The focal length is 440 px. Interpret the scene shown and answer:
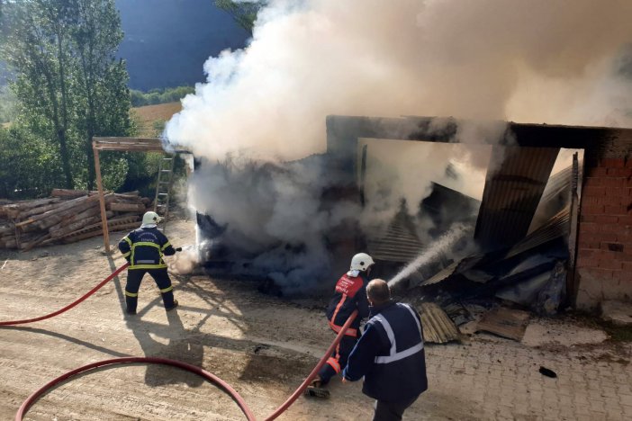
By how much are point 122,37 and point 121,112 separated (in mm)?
2865

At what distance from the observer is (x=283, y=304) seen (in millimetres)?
7086

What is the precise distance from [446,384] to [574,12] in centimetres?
597

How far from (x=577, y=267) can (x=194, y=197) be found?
6.66 metres

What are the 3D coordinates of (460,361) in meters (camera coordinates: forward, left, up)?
(5.18, -1.72, -1.80)

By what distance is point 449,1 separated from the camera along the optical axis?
7.16m

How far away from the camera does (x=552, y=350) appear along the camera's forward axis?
534cm

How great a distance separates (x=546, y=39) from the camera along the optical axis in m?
7.12

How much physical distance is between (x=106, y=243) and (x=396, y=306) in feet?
29.0

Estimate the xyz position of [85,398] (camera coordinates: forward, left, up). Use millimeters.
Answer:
(4637, 2459, -2008)

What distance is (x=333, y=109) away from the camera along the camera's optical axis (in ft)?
26.5

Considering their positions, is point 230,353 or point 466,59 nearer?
point 230,353

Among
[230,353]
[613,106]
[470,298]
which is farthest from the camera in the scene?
[613,106]

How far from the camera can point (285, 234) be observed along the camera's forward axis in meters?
7.93

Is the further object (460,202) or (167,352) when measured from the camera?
(460,202)

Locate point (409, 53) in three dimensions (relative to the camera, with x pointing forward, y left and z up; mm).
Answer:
(7938, -1698, 2864)

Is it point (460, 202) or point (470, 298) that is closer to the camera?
point (470, 298)

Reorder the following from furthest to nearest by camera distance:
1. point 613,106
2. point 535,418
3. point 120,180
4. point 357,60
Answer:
1. point 120,180
2. point 613,106
3. point 357,60
4. point 535,418

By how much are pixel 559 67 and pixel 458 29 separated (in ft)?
6.49

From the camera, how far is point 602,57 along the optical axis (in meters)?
7.70

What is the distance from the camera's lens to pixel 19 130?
16062 mm

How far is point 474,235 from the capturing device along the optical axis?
7.43 m

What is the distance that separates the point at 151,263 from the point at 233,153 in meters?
2.58
